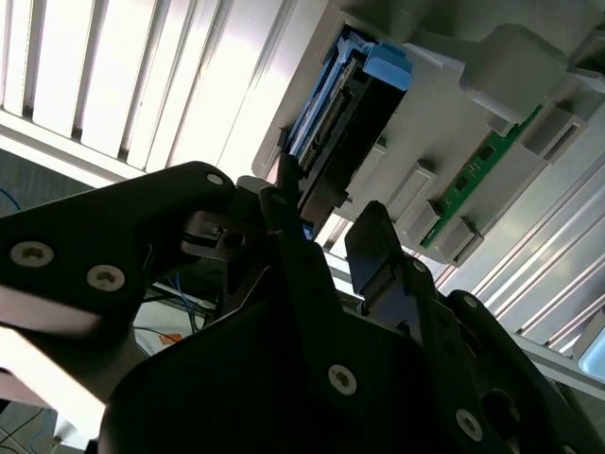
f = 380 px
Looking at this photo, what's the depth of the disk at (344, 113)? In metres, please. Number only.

0.141

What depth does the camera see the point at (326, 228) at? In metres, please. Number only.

0.347

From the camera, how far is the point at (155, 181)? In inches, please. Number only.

3.8

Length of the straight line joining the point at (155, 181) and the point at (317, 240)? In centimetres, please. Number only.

26.4

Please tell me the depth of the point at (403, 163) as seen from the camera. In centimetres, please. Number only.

30.2

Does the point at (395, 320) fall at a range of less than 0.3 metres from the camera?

Yes

